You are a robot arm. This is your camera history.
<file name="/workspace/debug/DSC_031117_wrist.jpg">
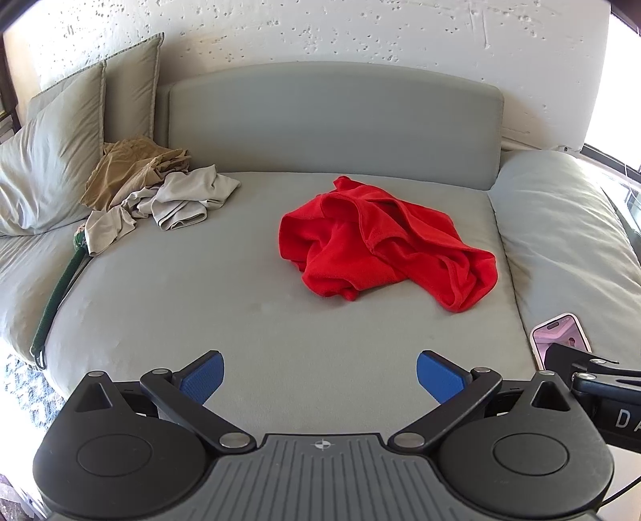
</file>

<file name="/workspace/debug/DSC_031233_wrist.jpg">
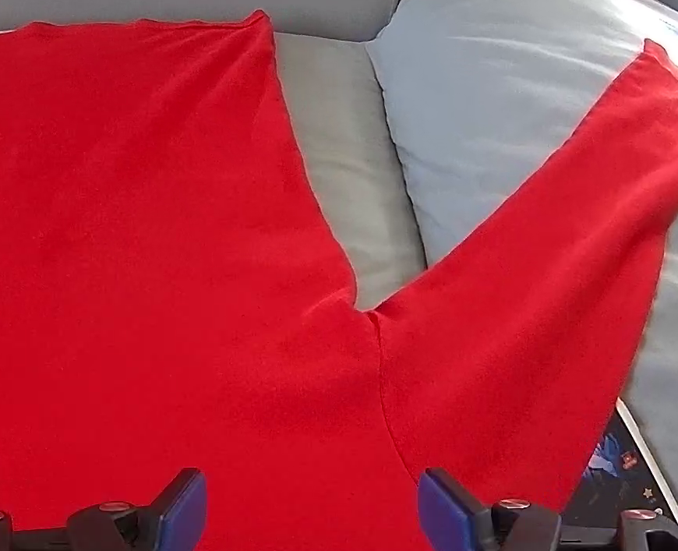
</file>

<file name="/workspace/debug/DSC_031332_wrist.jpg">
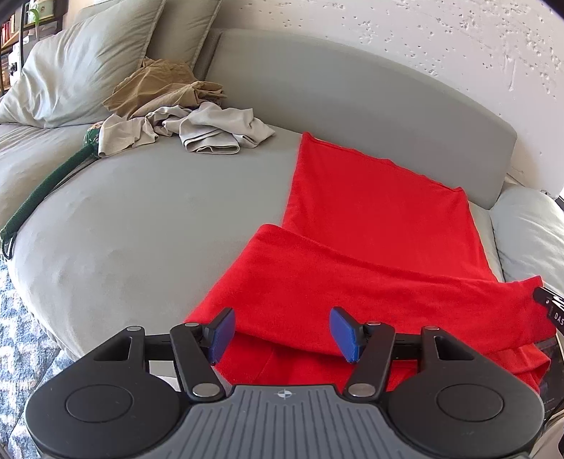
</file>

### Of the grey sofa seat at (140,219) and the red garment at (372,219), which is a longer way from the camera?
The red garment is deeper.

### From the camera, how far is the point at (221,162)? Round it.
About 17 inches from the camera.

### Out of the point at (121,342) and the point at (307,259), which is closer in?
Should be the point at (121,342).

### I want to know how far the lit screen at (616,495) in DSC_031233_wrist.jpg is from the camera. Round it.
It's roughly 10 inches from the lens.

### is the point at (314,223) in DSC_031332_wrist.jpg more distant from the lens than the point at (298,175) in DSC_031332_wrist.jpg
No

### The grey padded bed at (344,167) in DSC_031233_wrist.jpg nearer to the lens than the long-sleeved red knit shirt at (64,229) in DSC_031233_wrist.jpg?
No

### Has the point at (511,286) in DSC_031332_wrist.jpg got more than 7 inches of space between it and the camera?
Yes

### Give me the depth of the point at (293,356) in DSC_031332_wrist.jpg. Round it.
Estimated at 7 inches.

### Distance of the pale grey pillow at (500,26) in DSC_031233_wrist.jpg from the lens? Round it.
Roughly 18 inches.

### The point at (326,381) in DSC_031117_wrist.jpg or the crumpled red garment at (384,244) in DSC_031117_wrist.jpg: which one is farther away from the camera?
My answer is the crumpled red garment at (384,244) in DSC_031117_wrist.jpg.

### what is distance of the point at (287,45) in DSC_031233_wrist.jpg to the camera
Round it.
19 inches, roughly.

